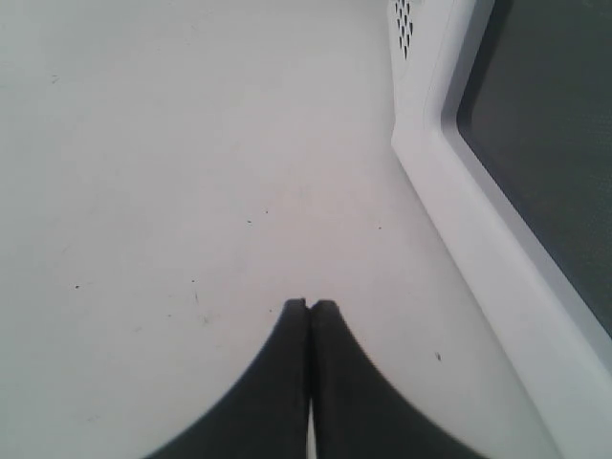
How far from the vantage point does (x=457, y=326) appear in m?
0.279

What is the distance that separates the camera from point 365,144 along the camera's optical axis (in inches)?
16.01

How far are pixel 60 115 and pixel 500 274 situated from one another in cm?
36.2

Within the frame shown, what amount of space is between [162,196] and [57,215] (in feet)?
0.221

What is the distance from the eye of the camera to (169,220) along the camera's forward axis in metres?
0.322

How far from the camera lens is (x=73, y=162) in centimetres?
35.9

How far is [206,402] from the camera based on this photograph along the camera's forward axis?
0.234 metres

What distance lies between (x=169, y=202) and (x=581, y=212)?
252mm

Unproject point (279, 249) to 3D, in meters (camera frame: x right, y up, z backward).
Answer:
(-0.016, -0.027, -0.311)

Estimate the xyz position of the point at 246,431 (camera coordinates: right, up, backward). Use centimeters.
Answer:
(-0.8, -3.0, -6.4)

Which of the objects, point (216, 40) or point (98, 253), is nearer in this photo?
point (98, 253)

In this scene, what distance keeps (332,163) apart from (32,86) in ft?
0.929

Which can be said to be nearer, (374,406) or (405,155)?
(374,406)

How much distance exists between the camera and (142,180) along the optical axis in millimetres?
350

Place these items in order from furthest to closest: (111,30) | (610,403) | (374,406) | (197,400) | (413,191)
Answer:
(111,30)
(413,191)
(197,400)
(610,403)
(374,406)

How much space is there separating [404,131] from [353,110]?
0.303 feet

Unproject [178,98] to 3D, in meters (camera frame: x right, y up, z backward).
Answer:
(-0.116, 0.101, -0.436)

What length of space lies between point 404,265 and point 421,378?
0.078 metres

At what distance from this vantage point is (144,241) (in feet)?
1.005

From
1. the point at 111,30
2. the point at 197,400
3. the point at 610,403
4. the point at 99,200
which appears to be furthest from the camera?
the point at 111,30

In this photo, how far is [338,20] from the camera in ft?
1.968

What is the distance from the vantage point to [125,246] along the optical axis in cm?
30.2
